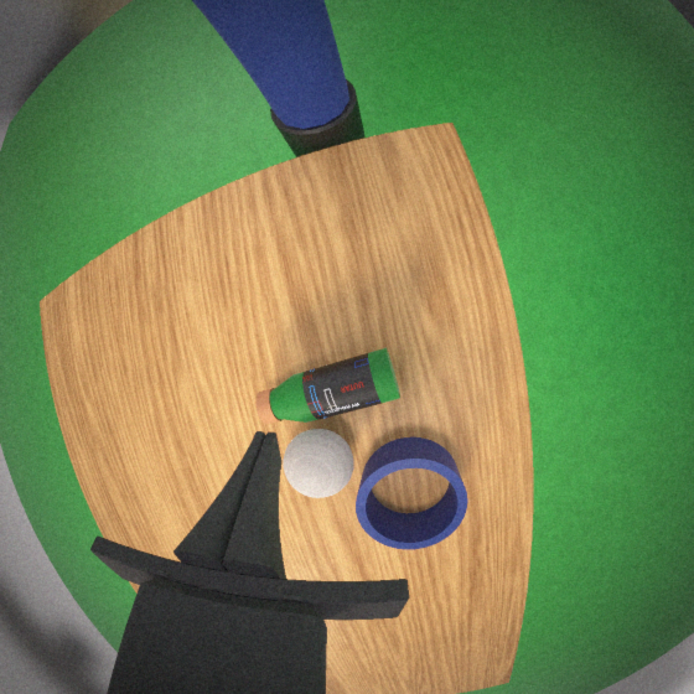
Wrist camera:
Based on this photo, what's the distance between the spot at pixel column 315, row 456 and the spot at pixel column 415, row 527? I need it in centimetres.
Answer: 12.2
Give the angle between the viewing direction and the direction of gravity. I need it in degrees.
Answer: 10
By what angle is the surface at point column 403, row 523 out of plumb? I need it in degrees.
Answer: 0
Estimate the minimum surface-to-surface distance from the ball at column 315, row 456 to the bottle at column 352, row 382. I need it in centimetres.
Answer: 0.7
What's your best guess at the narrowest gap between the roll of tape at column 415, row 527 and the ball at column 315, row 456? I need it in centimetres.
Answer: 1.0
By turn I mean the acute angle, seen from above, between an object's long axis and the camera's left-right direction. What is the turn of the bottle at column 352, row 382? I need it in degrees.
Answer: 17
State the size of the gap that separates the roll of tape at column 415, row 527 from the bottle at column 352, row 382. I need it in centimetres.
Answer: 4.2
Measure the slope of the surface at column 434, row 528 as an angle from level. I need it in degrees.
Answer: 89
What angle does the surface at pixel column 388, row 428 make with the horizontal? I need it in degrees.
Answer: 0
